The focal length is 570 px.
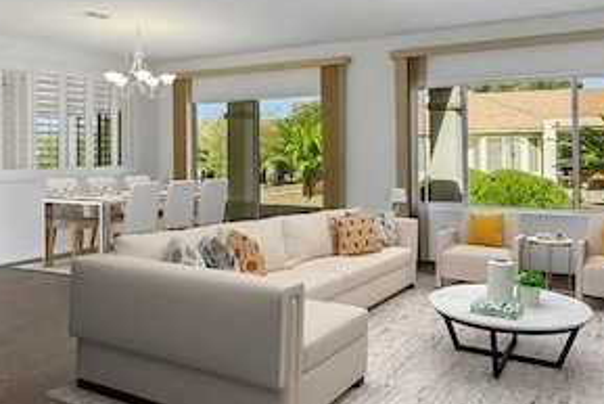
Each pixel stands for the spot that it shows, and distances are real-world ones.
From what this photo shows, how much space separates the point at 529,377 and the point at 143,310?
84.0 inches

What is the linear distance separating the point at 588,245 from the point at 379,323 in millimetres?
2152

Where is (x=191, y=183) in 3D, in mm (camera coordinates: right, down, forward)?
(-1291, -258, 6825)

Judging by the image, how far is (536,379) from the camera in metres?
3.19

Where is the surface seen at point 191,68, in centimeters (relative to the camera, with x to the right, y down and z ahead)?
(-156, -195, 808)

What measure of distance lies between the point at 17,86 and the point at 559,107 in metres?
6.15

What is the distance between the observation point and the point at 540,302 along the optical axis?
3.52m

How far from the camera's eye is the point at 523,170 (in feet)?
19.6

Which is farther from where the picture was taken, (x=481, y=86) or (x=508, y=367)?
(x=481, y=86)

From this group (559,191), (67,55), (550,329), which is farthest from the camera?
(67,55)

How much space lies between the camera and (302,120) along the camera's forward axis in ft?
24.8

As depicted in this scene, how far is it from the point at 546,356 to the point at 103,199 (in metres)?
4.85

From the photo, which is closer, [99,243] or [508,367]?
[508,367]

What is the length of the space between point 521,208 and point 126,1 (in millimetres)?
4444

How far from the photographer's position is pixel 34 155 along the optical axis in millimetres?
7073

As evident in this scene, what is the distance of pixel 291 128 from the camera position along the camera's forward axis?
7.64 metres

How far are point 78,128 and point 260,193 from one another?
100 inches

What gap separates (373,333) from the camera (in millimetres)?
4050

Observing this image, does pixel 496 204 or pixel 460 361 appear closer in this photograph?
pixel 460 361

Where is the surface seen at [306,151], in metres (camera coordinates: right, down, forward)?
(0.08, -0.71, 7.59)

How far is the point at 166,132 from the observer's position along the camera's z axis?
854 cm

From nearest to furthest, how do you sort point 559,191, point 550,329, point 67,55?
point 550,329 → point 559,191 → point 67,55

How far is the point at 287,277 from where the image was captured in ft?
13.2
